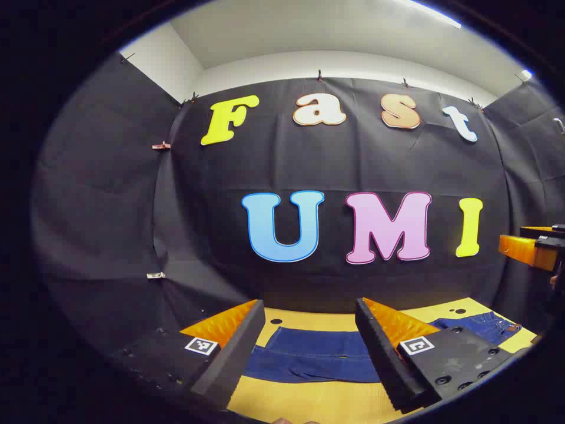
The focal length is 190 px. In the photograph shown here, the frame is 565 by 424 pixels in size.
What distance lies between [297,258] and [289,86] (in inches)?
38.19

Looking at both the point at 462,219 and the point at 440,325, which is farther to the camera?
the point at 462,219

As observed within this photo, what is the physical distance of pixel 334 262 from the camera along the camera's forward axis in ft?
2.294

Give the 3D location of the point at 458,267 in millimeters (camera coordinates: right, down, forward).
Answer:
(794, 295, 541)

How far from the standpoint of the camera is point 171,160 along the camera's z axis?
0.931 metres

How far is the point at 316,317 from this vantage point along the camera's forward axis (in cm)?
73.8

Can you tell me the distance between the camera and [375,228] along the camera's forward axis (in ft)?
2.086

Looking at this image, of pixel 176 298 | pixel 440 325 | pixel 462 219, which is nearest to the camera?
pixel 440 325

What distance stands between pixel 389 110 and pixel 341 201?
57.4 cm

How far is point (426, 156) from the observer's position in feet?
1.992

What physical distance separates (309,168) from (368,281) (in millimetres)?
581

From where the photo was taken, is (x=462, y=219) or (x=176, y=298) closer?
(x=462, y=219)

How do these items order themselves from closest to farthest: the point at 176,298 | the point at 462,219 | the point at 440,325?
the point at 440,325 → the point at 462,219 → the point at 176,298

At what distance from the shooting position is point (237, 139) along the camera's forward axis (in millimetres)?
823

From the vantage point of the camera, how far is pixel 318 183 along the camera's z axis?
0.706 meters

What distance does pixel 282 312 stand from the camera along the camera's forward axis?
0.803 meters

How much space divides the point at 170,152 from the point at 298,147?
0.771 m

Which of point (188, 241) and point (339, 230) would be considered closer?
point (339, 230)

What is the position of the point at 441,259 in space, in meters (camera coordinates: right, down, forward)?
(0.672, 0.237, 0.568)

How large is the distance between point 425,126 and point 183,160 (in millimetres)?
1253

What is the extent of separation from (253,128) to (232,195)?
36.6cm

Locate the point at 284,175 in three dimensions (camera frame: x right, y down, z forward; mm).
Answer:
(6, -164, 740)

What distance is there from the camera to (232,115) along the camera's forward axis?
0.856 m
